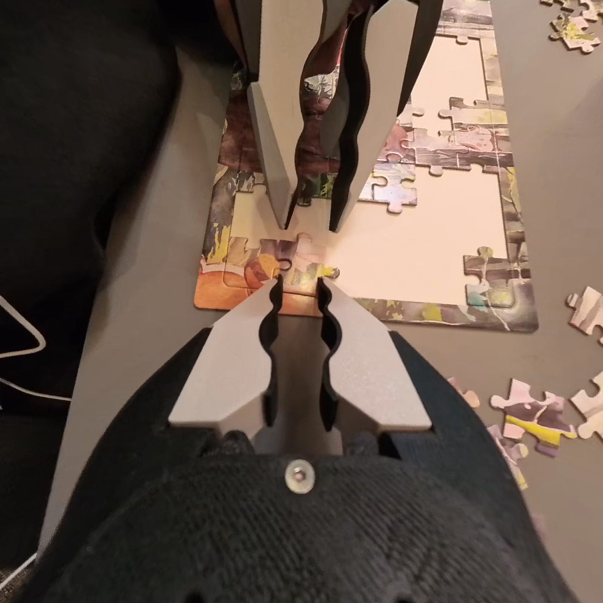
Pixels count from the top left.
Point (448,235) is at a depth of 174 mm.
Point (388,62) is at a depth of 118 mm.
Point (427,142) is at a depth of 191 mm.
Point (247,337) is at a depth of 90 mm.
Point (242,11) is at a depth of 94 mm.
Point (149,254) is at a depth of 161 mm.
